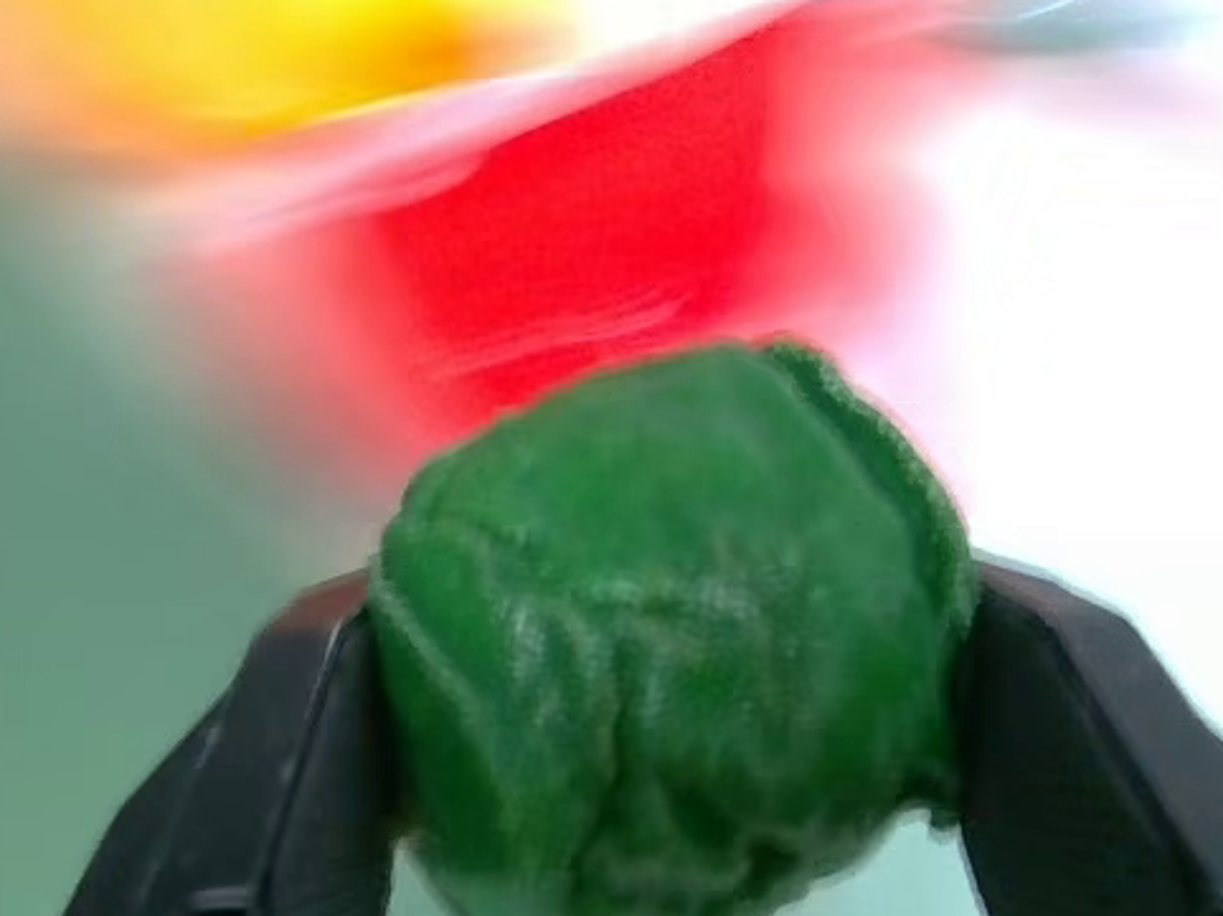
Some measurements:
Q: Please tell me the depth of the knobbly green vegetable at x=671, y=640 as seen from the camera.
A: 0.074m, roughly.
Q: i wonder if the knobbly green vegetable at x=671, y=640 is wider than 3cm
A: yes
